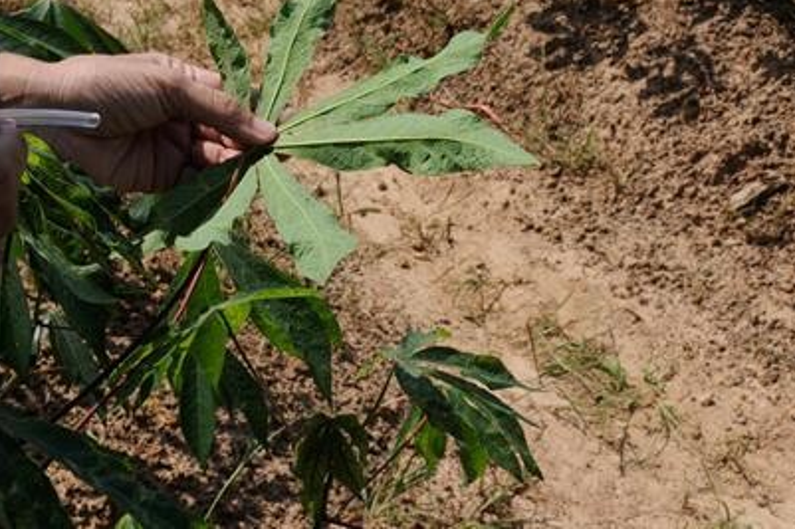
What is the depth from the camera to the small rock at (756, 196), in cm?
252.3
